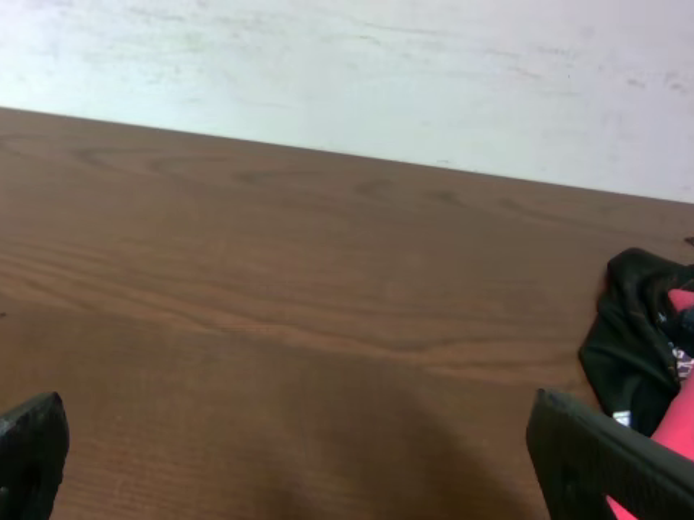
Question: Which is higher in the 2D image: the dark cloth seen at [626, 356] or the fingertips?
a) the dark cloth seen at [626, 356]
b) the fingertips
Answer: a

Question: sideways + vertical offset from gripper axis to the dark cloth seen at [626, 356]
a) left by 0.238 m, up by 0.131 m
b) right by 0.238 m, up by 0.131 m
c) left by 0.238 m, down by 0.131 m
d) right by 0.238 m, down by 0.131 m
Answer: d

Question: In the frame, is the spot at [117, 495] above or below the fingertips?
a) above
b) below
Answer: b

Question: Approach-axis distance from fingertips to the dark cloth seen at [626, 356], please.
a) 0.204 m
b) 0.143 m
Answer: a

